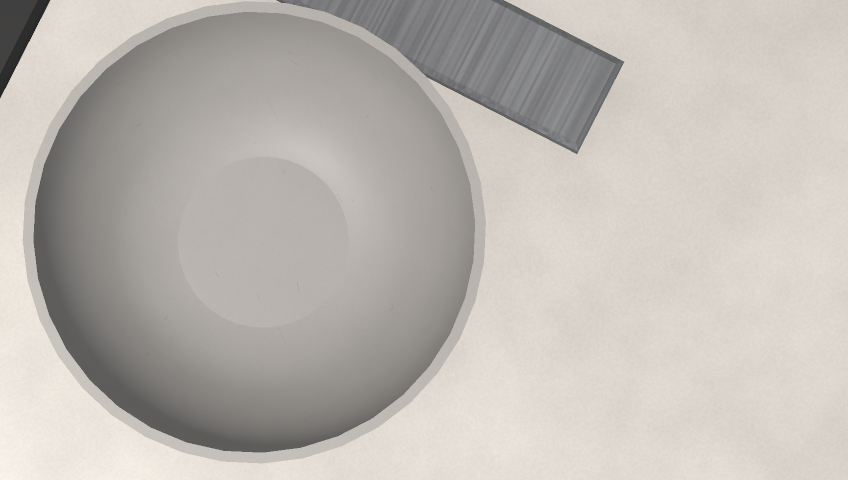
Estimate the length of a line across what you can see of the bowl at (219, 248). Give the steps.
True size: about 13.0 cm
Opposite edges: (47, 335), (460, 129)
Apparent size = sqrt((460 - 47)^2 + (335 - 129)^2) = 462 px
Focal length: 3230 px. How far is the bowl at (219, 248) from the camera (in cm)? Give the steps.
Distance = focal length * true size / apparent size = 3230 * 13.0 / 462 = 90.9 cm
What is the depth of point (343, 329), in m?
0.954
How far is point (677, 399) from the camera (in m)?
0.958
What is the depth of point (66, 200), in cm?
93.1
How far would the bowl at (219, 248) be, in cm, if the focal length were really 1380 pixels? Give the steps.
Distance = focal length * true size / apparent size = 1380 * 13.0 / 462 = 38.8 cm
